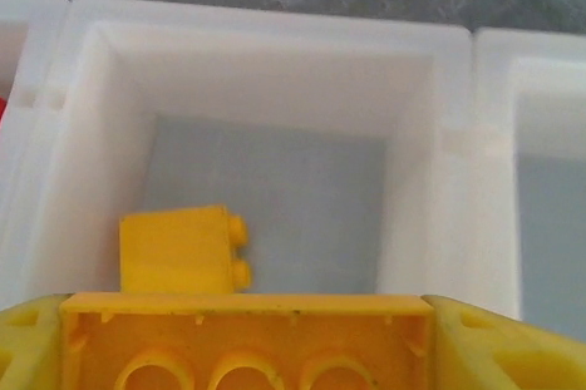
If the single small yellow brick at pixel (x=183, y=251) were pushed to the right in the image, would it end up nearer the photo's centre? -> yes
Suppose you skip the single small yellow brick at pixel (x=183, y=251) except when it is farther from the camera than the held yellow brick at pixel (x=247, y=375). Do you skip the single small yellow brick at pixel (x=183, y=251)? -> no
